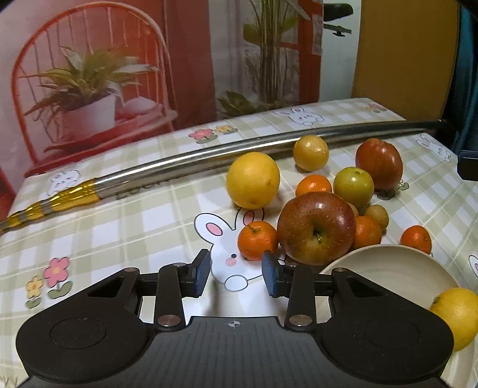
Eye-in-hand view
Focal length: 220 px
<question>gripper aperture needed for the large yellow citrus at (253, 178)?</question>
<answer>Roughly 5.2 centimetres</answer>
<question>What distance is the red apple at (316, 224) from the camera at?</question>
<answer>Roughly 15.2 centimetres</answer>
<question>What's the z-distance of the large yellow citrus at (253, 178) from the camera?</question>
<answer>Roughly 20.6 centimetres</answer>
